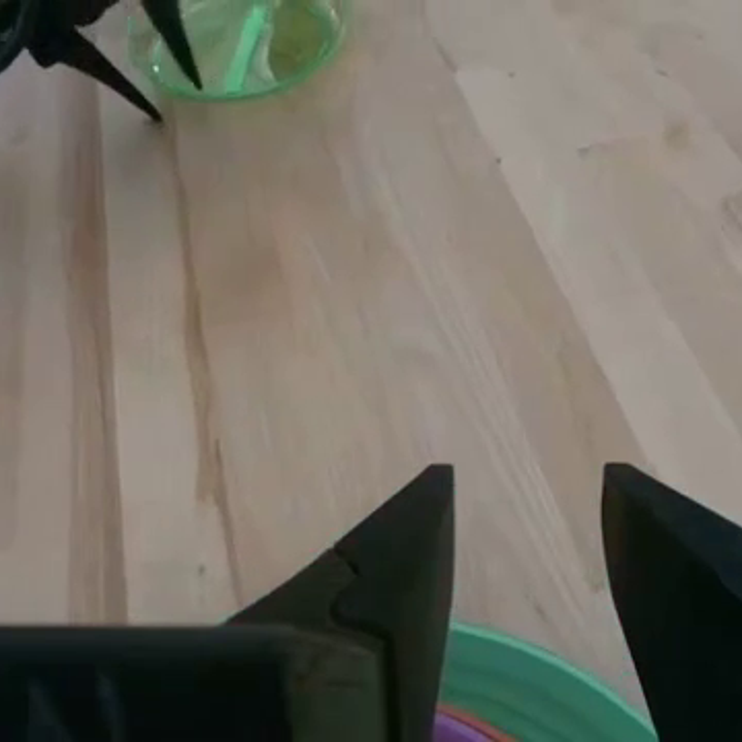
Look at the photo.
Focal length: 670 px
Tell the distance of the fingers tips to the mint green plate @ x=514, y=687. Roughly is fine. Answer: Around 0.15 meters to the mint green plate @ x=514, y=687.
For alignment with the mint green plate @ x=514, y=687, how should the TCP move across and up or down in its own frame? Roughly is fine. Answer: To center the mint green plate @ x=514, y=687 on the tool axis, the gripper moves 0.01 meters to the right and 0.12 meters down.
